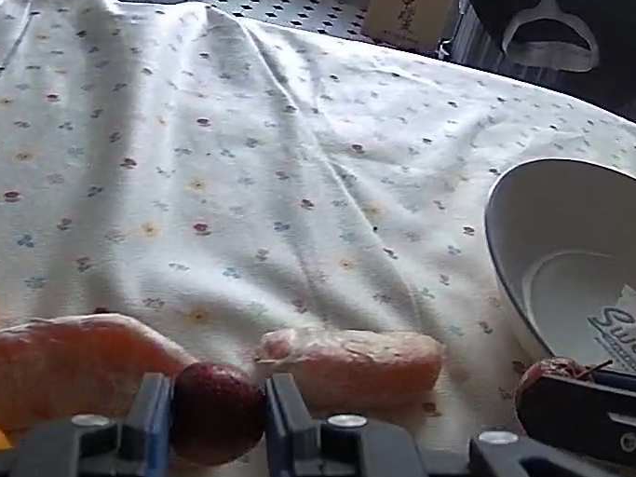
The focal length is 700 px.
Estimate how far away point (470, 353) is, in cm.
27.8
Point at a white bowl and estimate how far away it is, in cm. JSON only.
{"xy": [582, 240], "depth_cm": 34.2}
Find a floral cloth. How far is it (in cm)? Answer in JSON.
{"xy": [205, 173], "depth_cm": 33.9}
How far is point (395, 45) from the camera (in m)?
2.428
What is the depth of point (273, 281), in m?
0.291
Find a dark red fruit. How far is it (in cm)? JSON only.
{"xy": [215, 401], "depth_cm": 14.3}
